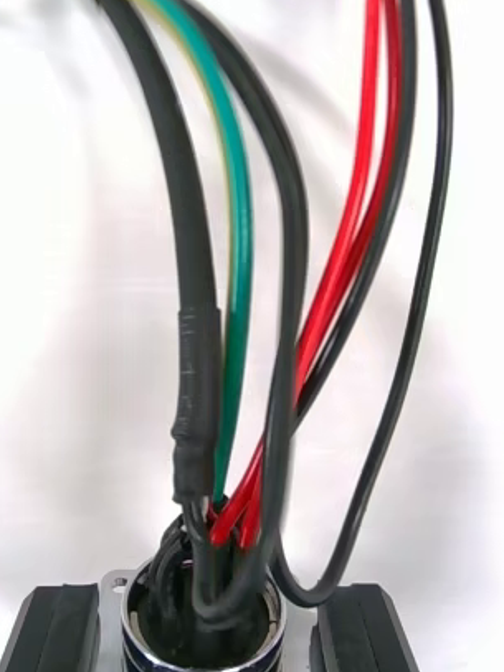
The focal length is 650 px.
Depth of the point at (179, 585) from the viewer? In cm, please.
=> The point at (179, 585) sits about 10 centimetres away.
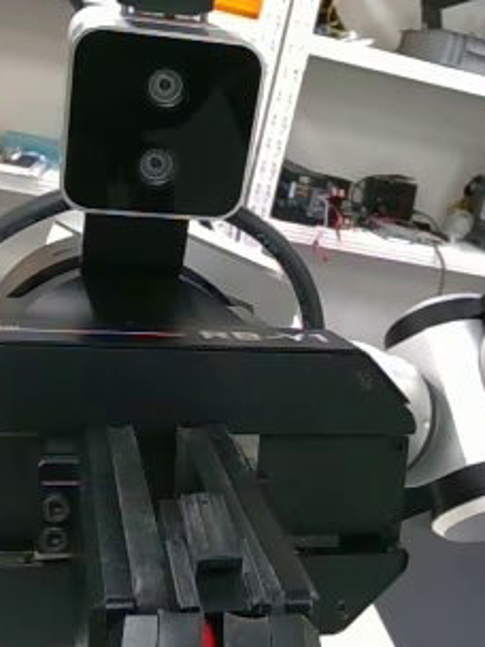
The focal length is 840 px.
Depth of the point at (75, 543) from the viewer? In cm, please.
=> The point at (75, 543) sits about 18 centimetres away.
